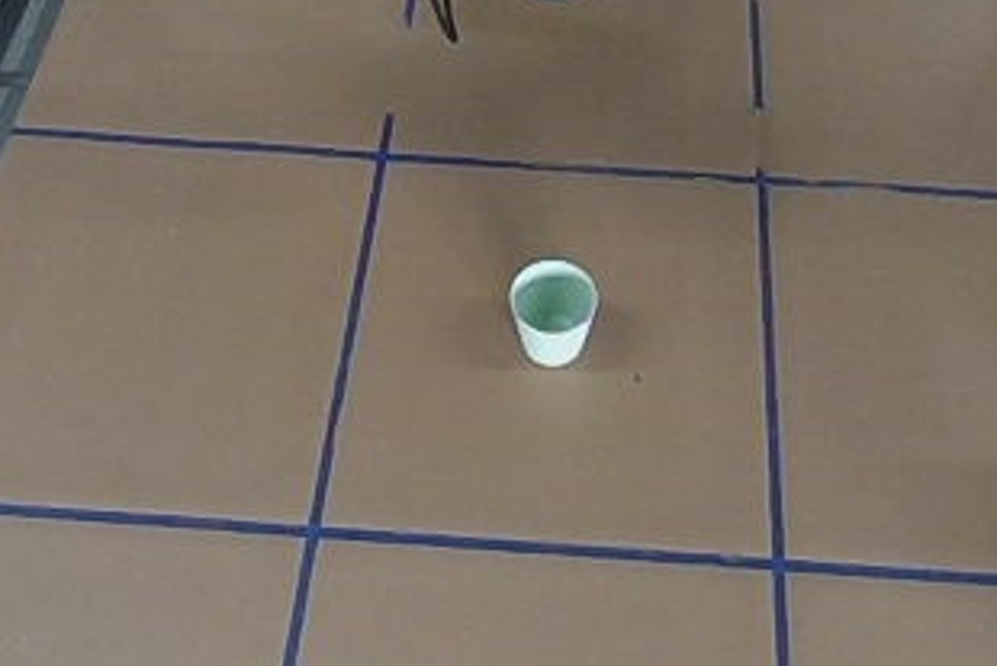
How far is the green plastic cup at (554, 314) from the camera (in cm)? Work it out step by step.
Actual size ≈ 10.2 cm
Endpoints: (554, 259), (554, 368)
Size in the image = 368 − 259 = 109 px
Focal length ≈ 1190 px
Distance from the camera = focal length × actual size / size in the image = 1190 × 10.2 / 109 = 111.4 cm
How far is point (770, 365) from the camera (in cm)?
111.7
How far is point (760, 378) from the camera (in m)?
1.108
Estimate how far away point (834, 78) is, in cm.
131.7
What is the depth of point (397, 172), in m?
1.240
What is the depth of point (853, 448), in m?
1.064
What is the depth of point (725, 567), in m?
1.003
